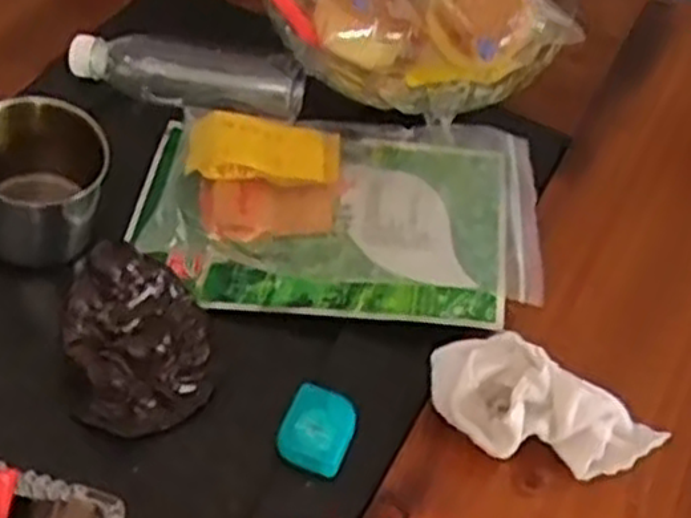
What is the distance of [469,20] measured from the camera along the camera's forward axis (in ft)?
2.074

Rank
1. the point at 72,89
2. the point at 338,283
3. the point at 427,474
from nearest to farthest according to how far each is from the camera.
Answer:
the point at 427,474
the point at 338,283
the point at 72,89

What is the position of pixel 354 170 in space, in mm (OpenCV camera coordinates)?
(6, -66, 682)

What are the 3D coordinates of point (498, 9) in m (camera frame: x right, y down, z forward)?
(0.107, -0.174, 0.642)

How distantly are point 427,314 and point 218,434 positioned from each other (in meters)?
0.154

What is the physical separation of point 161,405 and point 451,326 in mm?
189

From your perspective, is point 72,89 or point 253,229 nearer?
point 253,229

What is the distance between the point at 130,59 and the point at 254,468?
0.352m

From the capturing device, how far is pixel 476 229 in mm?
621

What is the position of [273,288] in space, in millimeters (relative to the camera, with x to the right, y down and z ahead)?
(-48, 20, 614)

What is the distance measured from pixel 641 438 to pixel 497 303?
0.120 meters

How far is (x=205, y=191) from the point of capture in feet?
2.111

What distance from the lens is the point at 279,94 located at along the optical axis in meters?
0.692

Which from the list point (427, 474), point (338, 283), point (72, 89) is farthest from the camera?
point (72, 89)

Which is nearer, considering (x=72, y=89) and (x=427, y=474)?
(x=427, y=474)

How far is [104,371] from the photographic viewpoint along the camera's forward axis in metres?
0.521

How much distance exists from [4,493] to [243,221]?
25.5 cm

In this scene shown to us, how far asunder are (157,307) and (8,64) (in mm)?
282

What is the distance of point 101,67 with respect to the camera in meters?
0.725

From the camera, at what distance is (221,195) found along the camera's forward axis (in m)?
0.642

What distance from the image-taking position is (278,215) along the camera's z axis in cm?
64.5

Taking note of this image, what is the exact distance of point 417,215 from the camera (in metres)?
0.638
